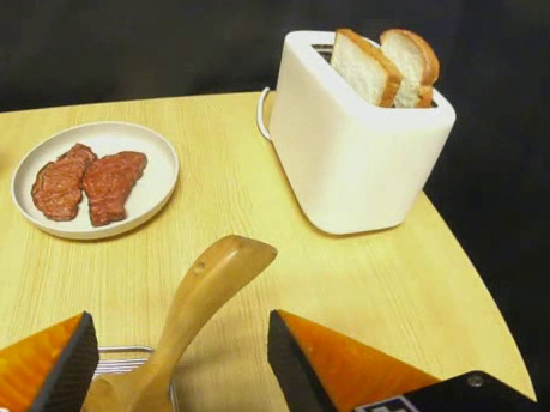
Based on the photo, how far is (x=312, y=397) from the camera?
10.0cm

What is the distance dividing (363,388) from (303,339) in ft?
0.12

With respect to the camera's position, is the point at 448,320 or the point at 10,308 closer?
the point at 10,308

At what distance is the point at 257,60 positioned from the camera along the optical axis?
61.0 cm

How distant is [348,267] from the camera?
375 millimetres

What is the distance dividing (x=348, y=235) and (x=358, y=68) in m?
0.19

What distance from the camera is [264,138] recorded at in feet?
1.70

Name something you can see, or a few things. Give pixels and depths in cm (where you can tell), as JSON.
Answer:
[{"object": "white toaster", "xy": [355, 150], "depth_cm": 31.0}, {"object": "wooden spoon", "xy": [175, 347]}]

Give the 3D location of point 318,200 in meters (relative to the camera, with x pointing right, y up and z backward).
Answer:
(0.042, 0.005, -0.370)

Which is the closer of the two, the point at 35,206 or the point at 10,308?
the point at 10,308

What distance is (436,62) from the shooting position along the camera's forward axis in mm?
292

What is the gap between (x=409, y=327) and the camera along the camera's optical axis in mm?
329

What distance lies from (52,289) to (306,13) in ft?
1.91

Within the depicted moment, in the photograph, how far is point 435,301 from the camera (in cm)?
35.1

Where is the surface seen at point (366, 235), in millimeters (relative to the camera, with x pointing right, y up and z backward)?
(99, -37, -407)

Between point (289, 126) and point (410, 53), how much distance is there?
16.8 centimetres

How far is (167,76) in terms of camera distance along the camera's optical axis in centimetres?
58.5

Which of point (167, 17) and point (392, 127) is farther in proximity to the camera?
point (167, 17)
